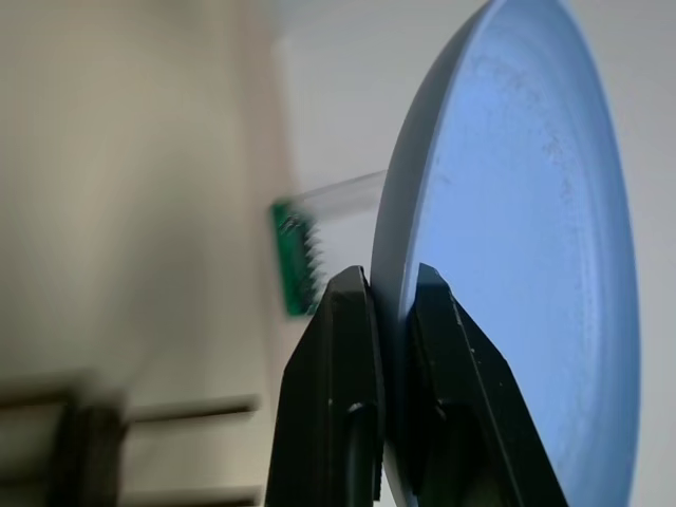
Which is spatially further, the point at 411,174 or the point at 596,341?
the point at 596,341

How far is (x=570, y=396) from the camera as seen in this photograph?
0.601 feet

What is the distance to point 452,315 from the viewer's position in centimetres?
7.1

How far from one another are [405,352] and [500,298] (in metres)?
0.092

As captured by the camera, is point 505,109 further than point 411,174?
Yes

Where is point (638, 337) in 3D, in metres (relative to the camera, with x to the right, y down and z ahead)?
(0.151, 0.041, 0.202)

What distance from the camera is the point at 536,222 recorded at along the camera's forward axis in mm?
172

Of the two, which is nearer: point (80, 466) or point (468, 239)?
point (468, 239)

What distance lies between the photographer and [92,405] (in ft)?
0.721

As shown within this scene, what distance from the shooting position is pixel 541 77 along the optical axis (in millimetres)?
158

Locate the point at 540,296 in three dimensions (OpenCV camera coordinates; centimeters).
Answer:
(8.8, 1.8, 17.5)

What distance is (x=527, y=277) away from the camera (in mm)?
166

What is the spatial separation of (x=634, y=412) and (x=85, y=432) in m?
0.259

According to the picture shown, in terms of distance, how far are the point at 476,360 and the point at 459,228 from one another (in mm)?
73

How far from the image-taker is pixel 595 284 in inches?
8.16

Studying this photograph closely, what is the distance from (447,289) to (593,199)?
167mm

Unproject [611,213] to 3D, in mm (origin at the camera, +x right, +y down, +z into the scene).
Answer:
(139, -20, 205)

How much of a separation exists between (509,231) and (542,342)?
0.055 meters

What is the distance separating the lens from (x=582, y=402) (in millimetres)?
186

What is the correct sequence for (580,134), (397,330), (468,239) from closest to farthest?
(397,330), (468,239), (580,134)

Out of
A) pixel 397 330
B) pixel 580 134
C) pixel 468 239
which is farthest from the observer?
pixel 580 134

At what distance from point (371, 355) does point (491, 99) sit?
0.371 ft

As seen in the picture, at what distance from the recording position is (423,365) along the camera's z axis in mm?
64
